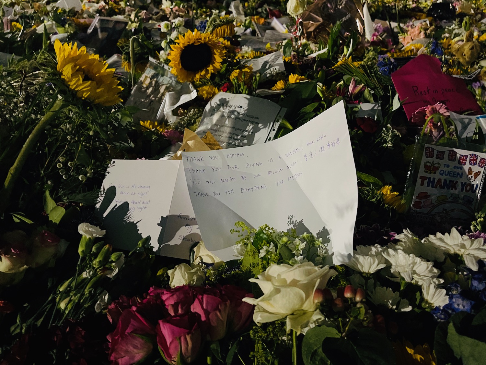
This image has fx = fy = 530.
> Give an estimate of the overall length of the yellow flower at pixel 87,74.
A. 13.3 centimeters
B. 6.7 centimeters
A. 13.3 centimeters
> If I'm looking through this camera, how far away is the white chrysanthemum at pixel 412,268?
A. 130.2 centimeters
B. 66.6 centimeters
B. 66.6 centimeters
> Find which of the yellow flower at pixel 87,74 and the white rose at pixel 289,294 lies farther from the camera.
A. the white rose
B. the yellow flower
B. the yellow flower
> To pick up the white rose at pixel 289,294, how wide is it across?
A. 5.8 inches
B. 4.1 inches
B. 4.1 inches
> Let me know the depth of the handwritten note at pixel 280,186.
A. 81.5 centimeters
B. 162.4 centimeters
A. 81.5 centimeters
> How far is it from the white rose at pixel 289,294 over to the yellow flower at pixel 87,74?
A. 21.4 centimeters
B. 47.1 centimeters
B. 47.1 centimeters
